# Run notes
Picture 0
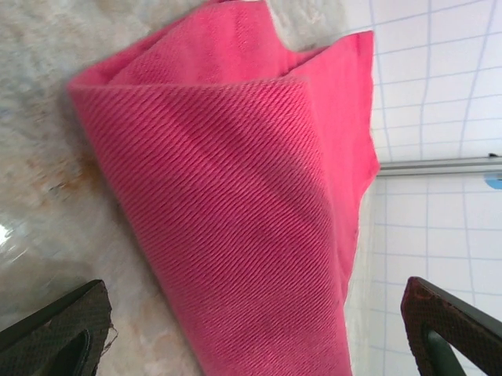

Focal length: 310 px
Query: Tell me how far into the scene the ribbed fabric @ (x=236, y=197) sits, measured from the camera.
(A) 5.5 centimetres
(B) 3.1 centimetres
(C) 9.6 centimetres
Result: C
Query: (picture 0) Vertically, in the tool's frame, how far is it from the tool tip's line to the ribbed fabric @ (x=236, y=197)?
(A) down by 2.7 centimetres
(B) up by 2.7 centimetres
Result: B
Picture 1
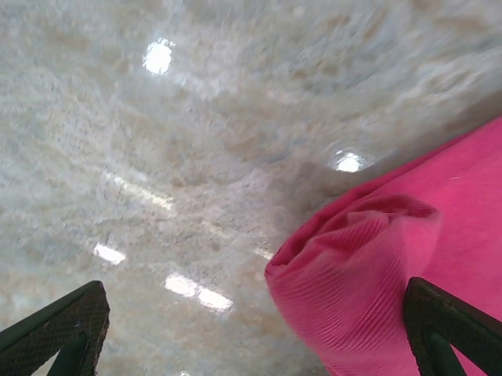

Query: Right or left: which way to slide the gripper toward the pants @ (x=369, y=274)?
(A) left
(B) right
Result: B
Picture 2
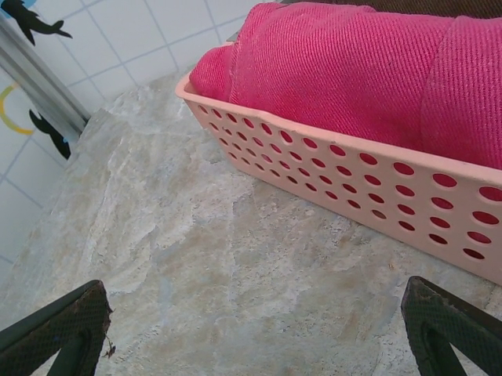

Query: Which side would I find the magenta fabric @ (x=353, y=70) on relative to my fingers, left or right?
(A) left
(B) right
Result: B
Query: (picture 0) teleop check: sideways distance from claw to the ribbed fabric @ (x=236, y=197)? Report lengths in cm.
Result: Left by 0.6 centimetres.
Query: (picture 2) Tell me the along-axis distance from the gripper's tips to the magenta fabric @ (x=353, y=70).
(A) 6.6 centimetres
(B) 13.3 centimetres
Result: A
